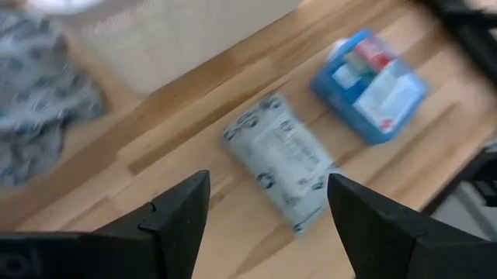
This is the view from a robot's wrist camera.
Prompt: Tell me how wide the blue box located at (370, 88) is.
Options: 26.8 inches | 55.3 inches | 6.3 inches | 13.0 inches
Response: 6.3 inches

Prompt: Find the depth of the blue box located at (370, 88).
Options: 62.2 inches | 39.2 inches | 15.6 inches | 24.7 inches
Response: 15.6 inches

